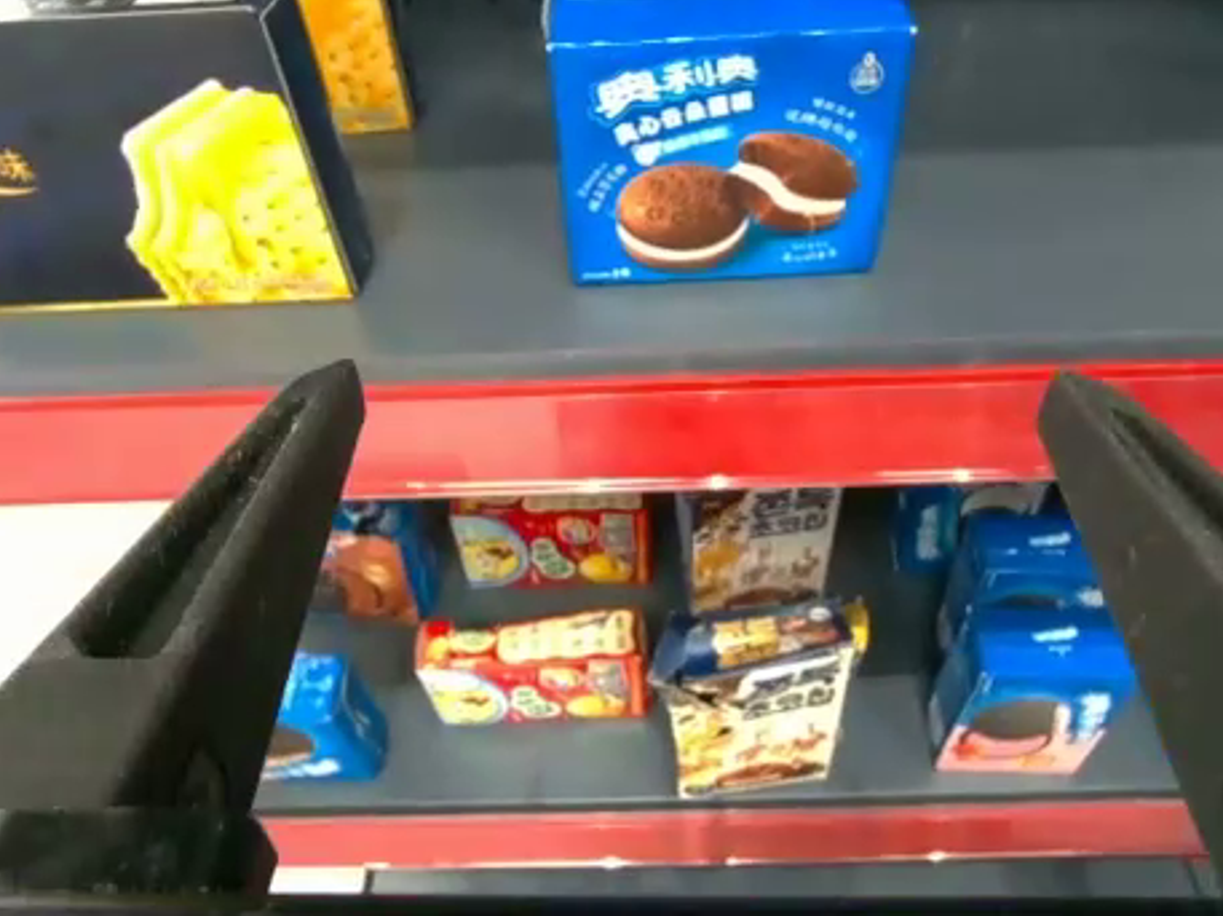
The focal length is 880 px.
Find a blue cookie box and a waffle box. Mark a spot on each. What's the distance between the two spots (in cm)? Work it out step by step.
Blue cookie box: pixel (718, 46), depth ≈ 26.1 cm
Waffle box: pixel (81, 143), depth ≈ 28.0 cm
Difference in the image plane ≈ 20.5 cm
Depth difference = 28.0 − 26.1 = 1.9 cm
Total distance = √(difference in the image plane² + depth difference²) = √(20.5² + 1.9²) = 20.6 cm
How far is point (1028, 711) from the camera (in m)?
0.54
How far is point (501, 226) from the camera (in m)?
0.36
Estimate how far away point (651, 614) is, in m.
0.67
